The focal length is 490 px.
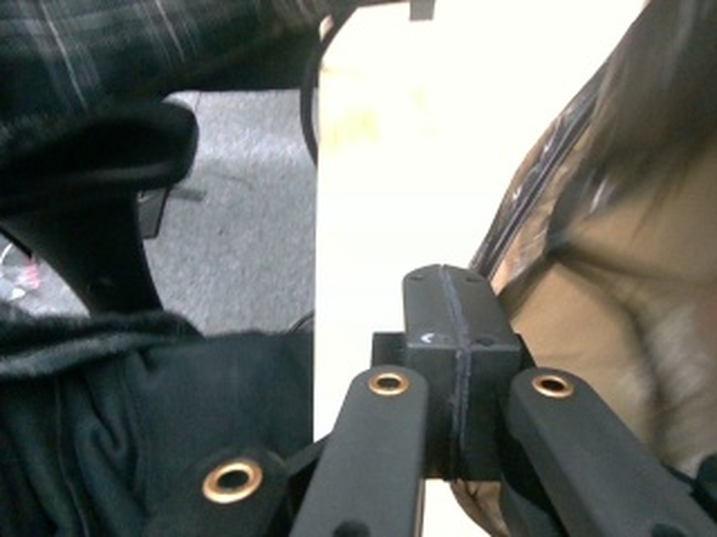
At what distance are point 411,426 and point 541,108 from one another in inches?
11.50

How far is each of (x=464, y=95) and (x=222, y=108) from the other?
4.400 feet

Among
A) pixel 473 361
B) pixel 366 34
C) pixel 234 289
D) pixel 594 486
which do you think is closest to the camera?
pixel 594 486

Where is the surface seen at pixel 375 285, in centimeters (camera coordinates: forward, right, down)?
(24.1, 0.9, 0.8)

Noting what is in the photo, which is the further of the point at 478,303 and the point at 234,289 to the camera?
the point at 234,289

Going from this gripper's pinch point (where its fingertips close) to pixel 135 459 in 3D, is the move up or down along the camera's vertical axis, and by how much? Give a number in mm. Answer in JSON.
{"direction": "down", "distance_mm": 100}

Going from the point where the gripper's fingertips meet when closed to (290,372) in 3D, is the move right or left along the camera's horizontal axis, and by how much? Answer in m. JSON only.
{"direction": "left", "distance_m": 0.057}

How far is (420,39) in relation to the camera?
1.222ft

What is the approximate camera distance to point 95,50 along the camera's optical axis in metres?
0.268

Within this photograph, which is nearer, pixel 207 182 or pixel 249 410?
pixel 249 410

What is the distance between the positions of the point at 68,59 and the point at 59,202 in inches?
3.69

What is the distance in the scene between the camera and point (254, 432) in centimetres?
27.7

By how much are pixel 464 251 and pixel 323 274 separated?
0.238 feet

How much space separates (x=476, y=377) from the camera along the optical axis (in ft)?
0.259

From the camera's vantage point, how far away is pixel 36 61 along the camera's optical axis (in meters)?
0.266

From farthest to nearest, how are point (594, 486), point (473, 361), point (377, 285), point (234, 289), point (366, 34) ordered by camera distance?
point (234, 289) → point (366, 34) → point (377, 285) → point (473, 361) → point (594, 486)

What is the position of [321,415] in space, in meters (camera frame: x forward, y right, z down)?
(0.207, -0.015, 0.062)

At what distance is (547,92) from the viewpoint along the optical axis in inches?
12.26

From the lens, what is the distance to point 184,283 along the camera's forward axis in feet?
3.713

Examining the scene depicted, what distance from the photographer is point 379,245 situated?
0.840 feet

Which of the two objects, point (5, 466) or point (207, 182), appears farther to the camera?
point (207, 182)

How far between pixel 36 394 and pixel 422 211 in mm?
240

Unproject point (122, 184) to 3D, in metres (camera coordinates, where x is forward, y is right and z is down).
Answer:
(0.315, -0.148, -0.053)

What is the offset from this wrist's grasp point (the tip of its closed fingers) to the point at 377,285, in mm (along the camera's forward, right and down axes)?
(130, -7, 2)

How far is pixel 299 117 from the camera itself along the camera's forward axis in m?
1.436

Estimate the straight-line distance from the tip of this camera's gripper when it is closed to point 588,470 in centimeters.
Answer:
6.2

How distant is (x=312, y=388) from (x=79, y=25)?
0.232 metres
